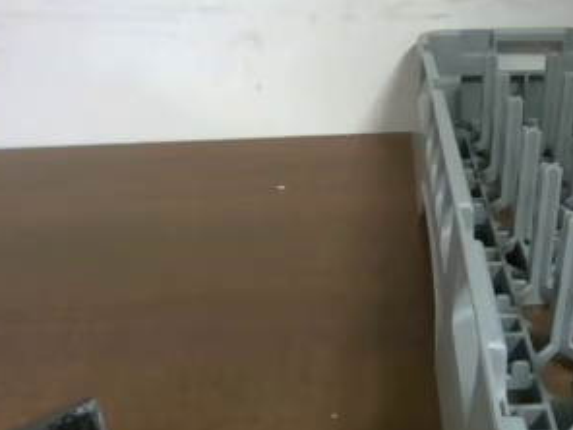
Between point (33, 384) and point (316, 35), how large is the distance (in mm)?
365

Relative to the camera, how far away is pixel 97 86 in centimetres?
62.3

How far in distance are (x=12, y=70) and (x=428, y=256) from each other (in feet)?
1.405

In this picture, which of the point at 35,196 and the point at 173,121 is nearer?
the point at 35,196

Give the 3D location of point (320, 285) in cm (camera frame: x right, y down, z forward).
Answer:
(2.4, 4.6, 41.5)

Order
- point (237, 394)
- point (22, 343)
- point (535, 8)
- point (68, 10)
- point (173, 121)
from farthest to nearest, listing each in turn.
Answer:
point (173, 121)
point (68, 10)
point (535, 8)
point (22, 343)
point (237, 394)

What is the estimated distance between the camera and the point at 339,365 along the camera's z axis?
0.351m

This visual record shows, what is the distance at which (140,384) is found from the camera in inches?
14.10

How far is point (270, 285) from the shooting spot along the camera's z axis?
1.385 feet

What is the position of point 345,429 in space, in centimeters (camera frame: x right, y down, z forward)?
(3.0, 10.6, 31.2)

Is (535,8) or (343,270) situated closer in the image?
(343,270)

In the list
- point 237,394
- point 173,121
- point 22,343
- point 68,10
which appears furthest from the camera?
point 173,121

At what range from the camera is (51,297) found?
1.439 ft

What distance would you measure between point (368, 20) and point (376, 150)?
118 mm

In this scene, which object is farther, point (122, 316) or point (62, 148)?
point (62, 148)

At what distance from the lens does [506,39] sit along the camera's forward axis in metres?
0.538

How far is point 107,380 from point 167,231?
153mm

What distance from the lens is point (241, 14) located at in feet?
1.879

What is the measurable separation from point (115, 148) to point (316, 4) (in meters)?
0.240

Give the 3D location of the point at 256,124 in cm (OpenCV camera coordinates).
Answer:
(-2.6, -8.8, 62.7)

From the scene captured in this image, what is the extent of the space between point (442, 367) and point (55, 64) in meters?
0.474

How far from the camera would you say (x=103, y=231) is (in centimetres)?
50.7

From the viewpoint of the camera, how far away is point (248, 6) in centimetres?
56.9
